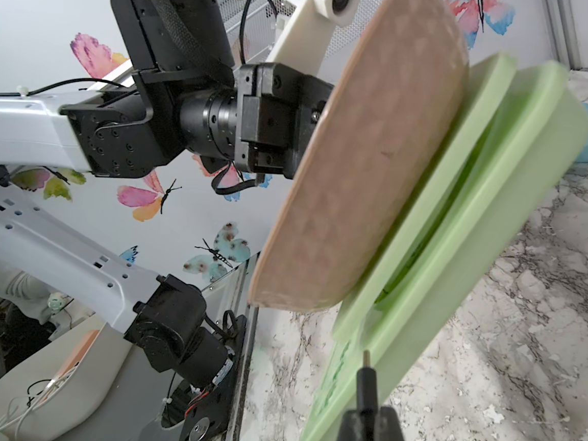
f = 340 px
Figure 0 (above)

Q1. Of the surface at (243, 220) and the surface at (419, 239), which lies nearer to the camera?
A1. It's the surface at (419, 239).

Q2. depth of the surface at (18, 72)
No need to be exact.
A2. Roughly 68 cm.

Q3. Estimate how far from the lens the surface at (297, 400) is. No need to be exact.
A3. It's 39 cm away.

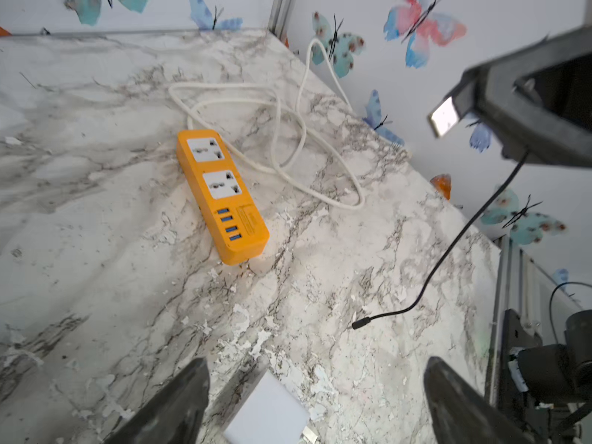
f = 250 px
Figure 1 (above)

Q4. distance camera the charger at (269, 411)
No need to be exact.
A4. It's 19 cm away.

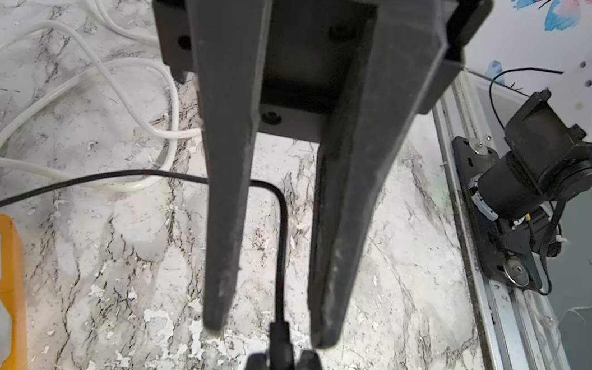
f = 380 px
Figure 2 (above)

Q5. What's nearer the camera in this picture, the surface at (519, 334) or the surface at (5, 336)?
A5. I'd say the surface at (5, 336).

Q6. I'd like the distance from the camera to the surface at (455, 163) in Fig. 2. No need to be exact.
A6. Estimated at 52 cm.

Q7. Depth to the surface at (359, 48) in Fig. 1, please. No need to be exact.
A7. Depth: 54 cm.

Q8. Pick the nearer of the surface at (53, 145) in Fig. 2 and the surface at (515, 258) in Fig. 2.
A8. The surface at (53, 145) in Fig. 2 is closest.

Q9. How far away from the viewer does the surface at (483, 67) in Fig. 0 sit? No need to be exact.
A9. Close to 9 cm.

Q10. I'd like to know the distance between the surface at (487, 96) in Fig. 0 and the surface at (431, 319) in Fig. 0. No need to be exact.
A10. Roughly 7 cm.

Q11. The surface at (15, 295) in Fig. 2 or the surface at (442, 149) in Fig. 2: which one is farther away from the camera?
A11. The surface at (442, 149) in Fig. 2 is further.

